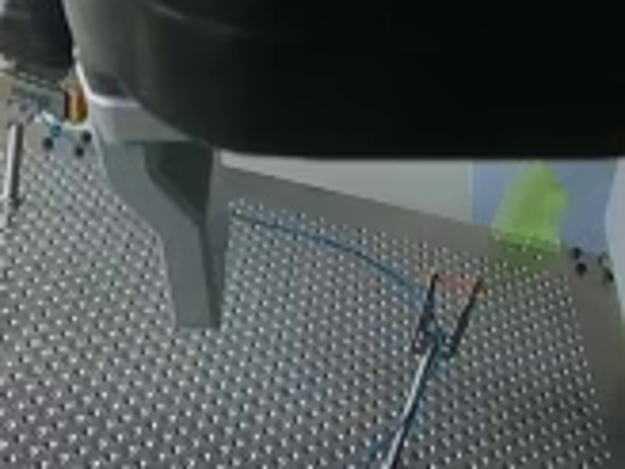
Operator: What's the z-distance of the spot at 268,310 from the camera? (in cm) Reply in plain English.
Robot: Measured from the camera, the spot at 268,310 is 94.6 cm away.
Operator: The spot at 310,375 or the spot at 299,181: which one is nearer the camera? Reply in plain English.
Robot: Between the spot at 310,375 and the spot at 299,181, the one that comes first in depth is the spot at 310,375.
Operator: How far away does the spot at 520,207 sit from the point where this was shot? (in cm) Reply in plain English.
Robot: From where the picture was taken, the spot at 520,207 is about 117.4 cm away.
Operator: What's the camera depth reading for the spot at 66,203? (in cm) Reply in plain English.
Robot: In this image, the depth of the spot at 66,203 is roughly 101.8 cm.
Operator: What's the z-distance of the spot at 17,93 from the camera? (in cm) Reply in plain English.
Robot: The range from the camera to the spot at 17,93 is 77.4 cm.
